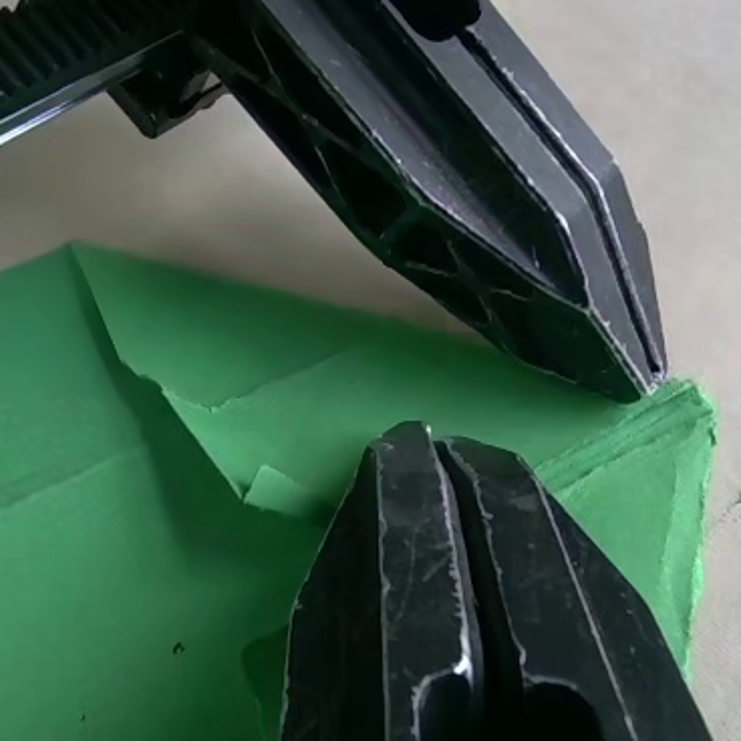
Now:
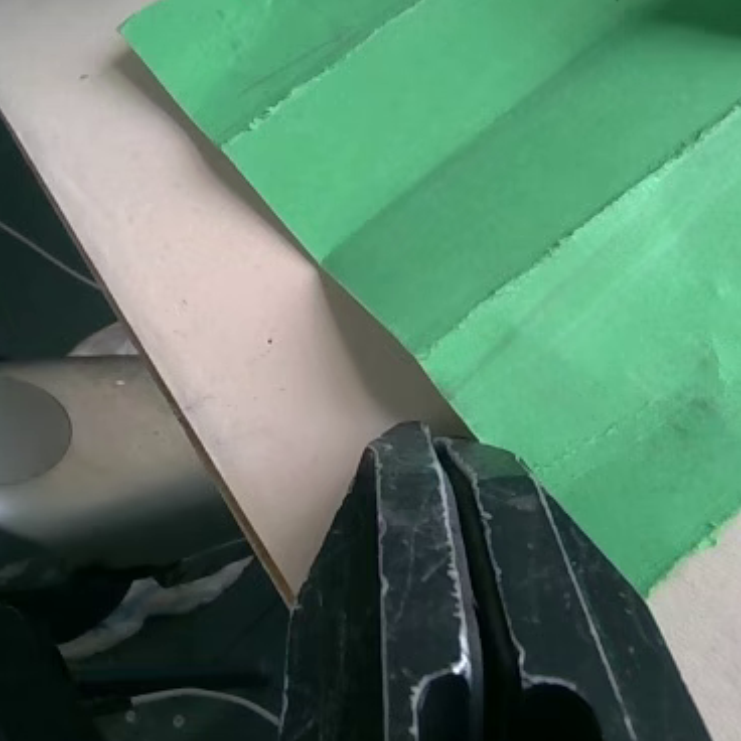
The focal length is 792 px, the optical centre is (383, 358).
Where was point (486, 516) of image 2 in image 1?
on the gripper
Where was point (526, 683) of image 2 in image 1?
on the gripper
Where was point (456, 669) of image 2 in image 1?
on the gripper
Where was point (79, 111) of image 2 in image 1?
out of view
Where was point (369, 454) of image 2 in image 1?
on the gripper
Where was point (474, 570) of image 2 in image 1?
on the gripper
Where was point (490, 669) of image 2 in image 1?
on the gripper
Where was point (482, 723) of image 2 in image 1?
on the gripper
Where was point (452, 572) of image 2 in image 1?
on the gripper
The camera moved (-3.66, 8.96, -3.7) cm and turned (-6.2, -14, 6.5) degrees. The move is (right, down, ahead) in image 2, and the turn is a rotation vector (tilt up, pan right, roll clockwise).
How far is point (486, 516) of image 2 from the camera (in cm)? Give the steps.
In image 1: it moves with the camera, so can't triangulate
Depth ≈ 7.1 cm
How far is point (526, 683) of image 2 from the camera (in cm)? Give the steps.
In image 1: it moves with the camera, so can't triangulate
Depth ≈ 5.7 cm
